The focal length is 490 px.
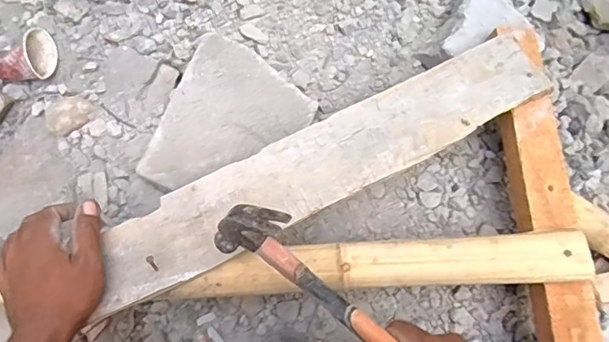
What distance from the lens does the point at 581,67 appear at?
32.82 inches

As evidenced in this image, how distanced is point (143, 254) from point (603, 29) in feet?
2.784

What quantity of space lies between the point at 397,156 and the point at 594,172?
1.220ft

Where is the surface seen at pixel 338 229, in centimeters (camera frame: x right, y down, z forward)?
(4.8, 8.3, 69.6)

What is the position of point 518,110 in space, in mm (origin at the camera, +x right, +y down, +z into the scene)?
(285, -81, 665)

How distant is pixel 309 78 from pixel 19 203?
0.479 m

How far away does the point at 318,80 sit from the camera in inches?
29.32

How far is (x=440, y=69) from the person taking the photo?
653mm

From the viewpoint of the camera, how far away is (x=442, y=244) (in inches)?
22.48

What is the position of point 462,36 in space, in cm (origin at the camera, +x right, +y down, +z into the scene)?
(23.1, -19.8, 72.6)

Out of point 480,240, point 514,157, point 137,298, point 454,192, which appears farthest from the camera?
point 454,192

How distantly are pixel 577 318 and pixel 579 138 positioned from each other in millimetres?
328

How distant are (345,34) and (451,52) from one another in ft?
0.547

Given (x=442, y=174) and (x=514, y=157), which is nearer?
(x=514, y=157)

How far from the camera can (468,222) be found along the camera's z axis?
699 mm

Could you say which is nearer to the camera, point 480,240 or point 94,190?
point 480,240

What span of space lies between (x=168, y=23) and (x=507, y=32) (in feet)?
1.655

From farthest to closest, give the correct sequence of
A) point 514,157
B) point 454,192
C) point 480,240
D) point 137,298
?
point 454,192, point 514,157, point 480,240, point 137,298

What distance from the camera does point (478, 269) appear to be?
0.559 meters

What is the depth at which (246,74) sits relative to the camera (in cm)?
70.2

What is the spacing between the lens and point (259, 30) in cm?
75.2

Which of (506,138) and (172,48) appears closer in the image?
(506,138)

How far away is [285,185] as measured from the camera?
565 mm
